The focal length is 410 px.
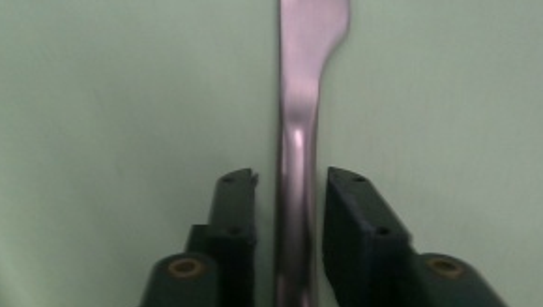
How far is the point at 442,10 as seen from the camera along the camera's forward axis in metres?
0.124

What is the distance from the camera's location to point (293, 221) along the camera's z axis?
3.84 inches

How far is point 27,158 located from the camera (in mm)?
139

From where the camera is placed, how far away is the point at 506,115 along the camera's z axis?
116mm

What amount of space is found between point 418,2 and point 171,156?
8.8 centimetres

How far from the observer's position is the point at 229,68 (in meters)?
0.132

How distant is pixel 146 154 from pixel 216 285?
7.7 centimetres

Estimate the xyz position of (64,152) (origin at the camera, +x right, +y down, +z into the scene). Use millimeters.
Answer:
(-71, 0, 137)

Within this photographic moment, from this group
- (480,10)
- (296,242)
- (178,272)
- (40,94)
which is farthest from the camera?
(40,94)

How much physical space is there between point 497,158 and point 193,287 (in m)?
0.093

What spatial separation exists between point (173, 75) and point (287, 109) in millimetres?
40

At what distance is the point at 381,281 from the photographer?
0.243ft

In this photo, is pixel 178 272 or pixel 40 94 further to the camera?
pixel 40 94

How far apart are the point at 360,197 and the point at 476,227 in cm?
4.8

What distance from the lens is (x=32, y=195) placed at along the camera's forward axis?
136mm

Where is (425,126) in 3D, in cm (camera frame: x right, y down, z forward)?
(4.4, -0.8, 11.9)

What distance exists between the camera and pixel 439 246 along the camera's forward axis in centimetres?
11.4

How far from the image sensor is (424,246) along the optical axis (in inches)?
4.50

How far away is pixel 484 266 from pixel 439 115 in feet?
0.143

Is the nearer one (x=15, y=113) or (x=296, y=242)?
(x=296, y=242)

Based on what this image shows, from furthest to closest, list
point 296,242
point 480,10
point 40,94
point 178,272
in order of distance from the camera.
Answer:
point 40,94 → point 480,10 → point 296,242 → point 178,272

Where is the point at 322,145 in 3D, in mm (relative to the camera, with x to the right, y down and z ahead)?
(15, -2, 123)
